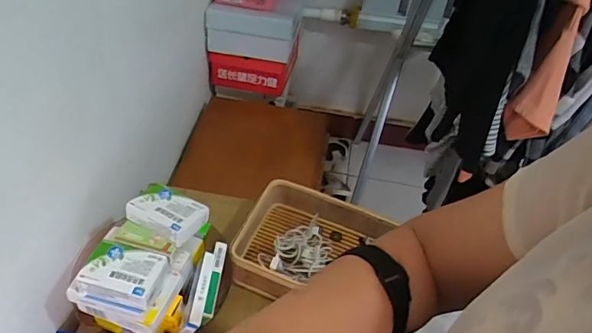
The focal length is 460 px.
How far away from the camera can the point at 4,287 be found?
61.4 cm

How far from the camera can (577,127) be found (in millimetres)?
814

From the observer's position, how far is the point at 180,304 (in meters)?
0.731

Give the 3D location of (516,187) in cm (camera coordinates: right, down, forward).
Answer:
(15.3, 1.5, 32.1)

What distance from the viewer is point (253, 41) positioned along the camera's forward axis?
49.77 inches

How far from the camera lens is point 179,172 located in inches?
53.35

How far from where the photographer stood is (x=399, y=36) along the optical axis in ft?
4.897

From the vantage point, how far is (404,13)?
56.69 inches

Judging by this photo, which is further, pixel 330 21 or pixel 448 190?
pixel 330 21

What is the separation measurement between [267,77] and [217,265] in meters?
0.740

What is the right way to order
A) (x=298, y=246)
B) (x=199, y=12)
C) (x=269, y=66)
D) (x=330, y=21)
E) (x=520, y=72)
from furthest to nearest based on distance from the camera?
(x=330, y=21), (x=269, y=66), (x=199, y=12), (x=298, y=246), (x=520, y=72)

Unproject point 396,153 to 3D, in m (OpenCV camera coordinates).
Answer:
(0.398, -0.053, 1.833)

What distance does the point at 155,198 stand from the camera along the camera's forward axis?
0.720 m

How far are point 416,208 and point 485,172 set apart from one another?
2.612 ft

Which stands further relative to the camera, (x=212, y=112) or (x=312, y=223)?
(x=212, y=112)

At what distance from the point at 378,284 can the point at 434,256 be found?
0.059 metres

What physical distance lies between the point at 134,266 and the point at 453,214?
453mm

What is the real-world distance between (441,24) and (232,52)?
1.850 feet

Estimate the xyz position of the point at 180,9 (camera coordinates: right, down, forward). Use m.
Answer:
(-0.287, -0.389, 1.147)

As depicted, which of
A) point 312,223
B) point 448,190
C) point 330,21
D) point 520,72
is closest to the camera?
point 520,72

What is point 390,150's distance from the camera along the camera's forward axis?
1818mm

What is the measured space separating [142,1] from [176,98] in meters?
0.296
